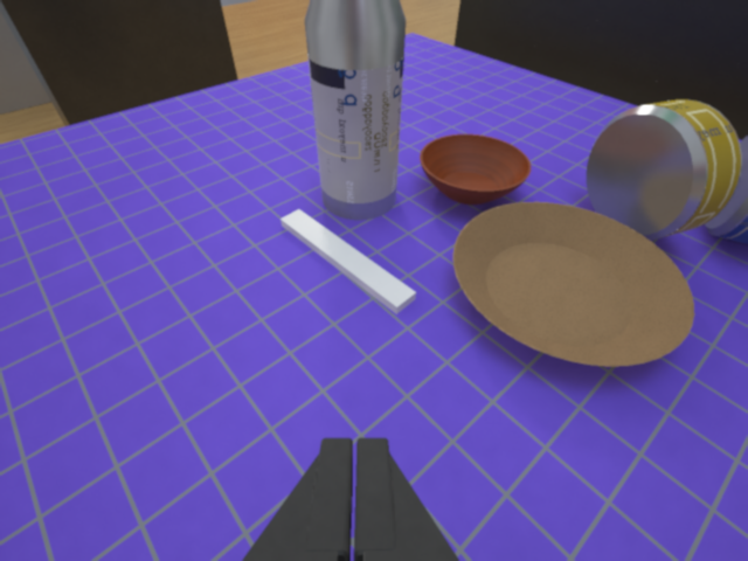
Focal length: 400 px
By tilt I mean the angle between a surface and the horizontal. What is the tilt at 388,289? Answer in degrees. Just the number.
0
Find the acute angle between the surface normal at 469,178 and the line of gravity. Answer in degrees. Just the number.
1
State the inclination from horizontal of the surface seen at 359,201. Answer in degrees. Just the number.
89
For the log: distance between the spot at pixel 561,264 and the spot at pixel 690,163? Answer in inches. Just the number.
3
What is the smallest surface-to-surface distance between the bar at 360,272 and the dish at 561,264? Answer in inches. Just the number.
1
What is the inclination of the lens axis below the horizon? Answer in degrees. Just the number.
46
